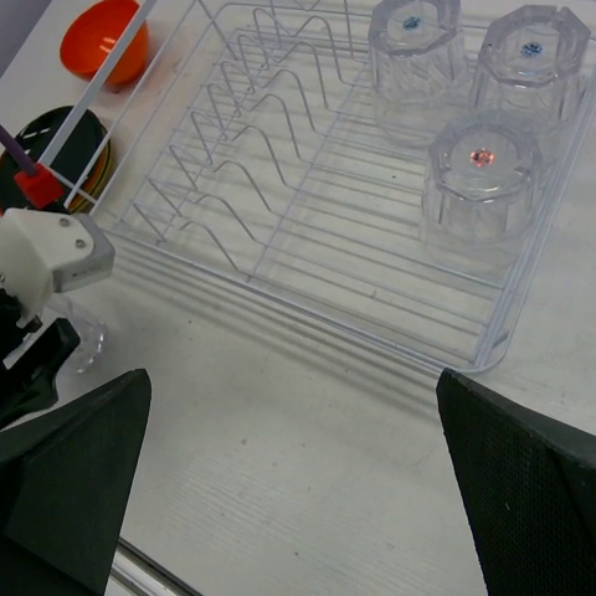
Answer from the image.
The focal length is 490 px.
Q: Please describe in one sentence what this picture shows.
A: The picture shows a white wire dish rack holding clear cups on a pale surface, with an orange bowl and a dark green dish at the upper left, part of a robotic device at the left edge, and dark gripper fingers in the foreground.
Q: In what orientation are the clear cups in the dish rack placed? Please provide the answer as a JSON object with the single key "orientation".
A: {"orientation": "upside down"}
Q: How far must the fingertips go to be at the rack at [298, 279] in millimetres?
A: 285 millimetres
